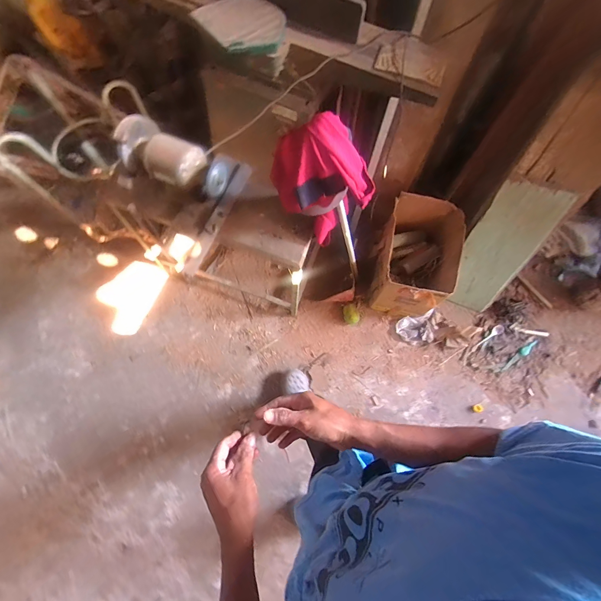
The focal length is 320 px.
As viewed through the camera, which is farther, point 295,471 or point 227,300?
point 227,300

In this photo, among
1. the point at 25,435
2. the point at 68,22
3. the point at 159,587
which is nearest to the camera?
the point at 159,587

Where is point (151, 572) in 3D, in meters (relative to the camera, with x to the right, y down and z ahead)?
(-0.575, 1.047, 1.227)

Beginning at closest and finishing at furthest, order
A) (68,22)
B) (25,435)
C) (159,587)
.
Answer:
1. (159,587)
2. (25,435)
3. (68,22)

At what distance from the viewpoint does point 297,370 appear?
1411mm

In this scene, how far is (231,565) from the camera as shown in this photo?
1.235 ft

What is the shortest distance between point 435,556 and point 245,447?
29.1 cm

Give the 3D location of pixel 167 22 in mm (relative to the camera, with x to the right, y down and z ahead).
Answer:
(-647, -1352, 1546)

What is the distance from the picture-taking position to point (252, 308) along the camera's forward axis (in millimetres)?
1546

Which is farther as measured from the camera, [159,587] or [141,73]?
[141,73]

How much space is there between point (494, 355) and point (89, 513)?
1.865m

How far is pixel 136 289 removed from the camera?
5.155 ft

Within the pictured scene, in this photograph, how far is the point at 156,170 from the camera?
942mm

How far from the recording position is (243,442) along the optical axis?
462 mm

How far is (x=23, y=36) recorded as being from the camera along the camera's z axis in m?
1.684

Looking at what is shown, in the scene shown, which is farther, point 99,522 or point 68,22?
point 68,22

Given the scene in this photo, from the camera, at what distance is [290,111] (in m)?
1.093

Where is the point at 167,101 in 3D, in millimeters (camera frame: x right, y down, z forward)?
(-749, -1121, 1797)

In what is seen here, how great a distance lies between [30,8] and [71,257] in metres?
1.077

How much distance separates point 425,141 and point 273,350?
1.160m

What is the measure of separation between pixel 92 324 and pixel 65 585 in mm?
1016

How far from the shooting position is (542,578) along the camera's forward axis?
177mm

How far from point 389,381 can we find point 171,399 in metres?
0.986
